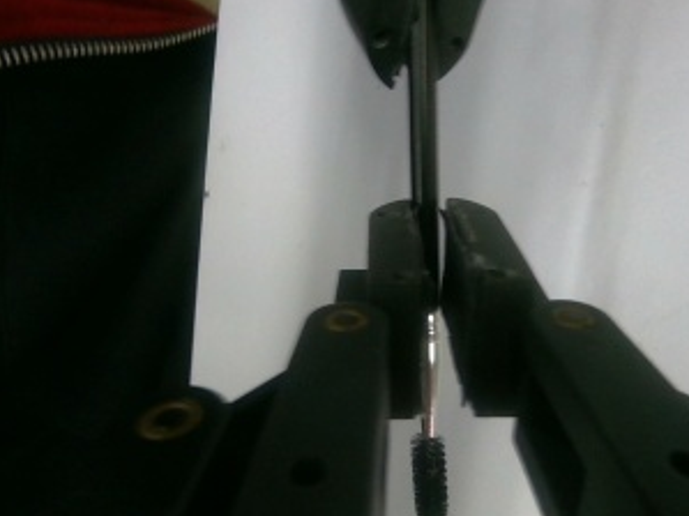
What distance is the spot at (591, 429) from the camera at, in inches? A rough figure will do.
2 in
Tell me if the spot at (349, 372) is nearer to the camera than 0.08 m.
yes
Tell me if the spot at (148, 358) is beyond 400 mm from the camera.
no
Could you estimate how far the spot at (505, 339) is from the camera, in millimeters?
78 mm
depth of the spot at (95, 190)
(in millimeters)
200 mm
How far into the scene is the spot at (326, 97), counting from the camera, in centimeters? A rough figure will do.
19 cm
